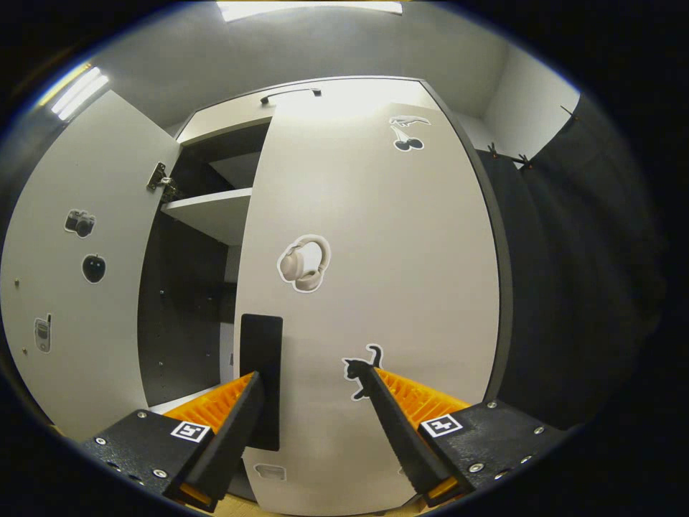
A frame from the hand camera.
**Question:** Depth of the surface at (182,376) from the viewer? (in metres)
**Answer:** ~0.340 metres

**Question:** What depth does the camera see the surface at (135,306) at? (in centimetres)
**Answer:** ~24.5 centimetres

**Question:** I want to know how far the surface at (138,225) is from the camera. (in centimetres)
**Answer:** ~25.4 centimetres

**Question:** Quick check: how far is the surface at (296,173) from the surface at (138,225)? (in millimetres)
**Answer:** ~279 millimetres

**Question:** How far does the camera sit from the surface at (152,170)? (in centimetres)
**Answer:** ~26.4 centimetres

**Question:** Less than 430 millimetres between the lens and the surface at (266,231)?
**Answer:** Yes

